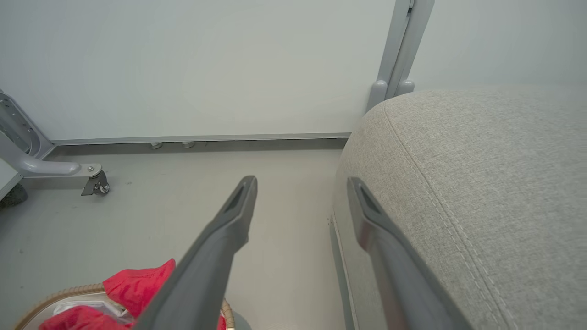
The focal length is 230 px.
Verify: point column 411, row 199 has smaller depth from the camera than the caster @ column 94, row 183. Return a boolean.
True
Is the point @ column 137, row 284 in front of the seat @ column 481, row 174, as seen from the camera? Return a boolean.
False
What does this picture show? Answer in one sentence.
A gripper's two grey fingers reach out over a pale floor, with a fabric-covered piece of furniture on the right, a basket holding red fabric at the lower left and white panels behind.
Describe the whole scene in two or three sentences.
The camera looks past two dark grey gripper fingers towards a plain, light-coloured floor and large white panels with a grey metal frame. A rounded piece of furniture upholstered in light grey fabric fills the right side. At the lower left is a round-rimmed basket with bright red fabric in it, and a metal leg with a small wheel stands at the left edge.
Is point column 350, row 94 set back farther from the camera than point column 449, row 182? Return a boolean.
True
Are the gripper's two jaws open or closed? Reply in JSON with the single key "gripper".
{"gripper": "open"}
